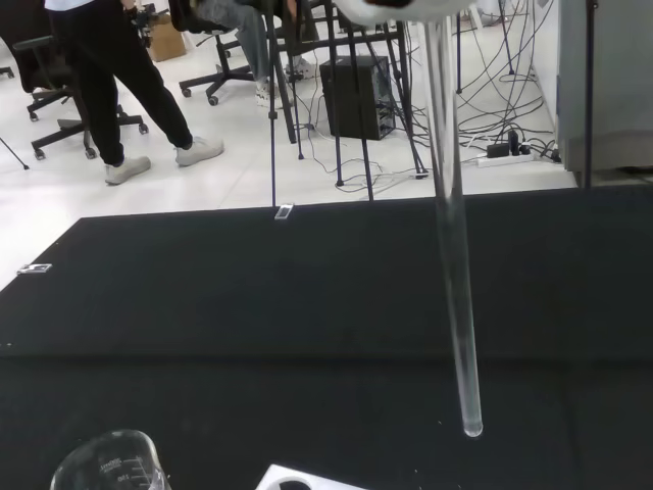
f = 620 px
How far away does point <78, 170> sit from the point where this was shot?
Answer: 135.3 in.
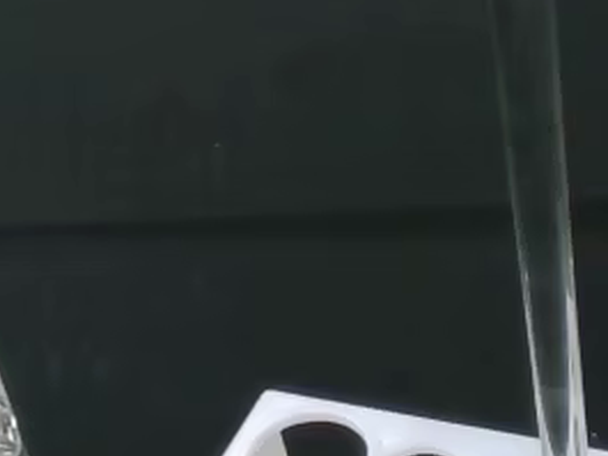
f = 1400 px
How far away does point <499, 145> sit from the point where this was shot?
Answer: 24.3 in.
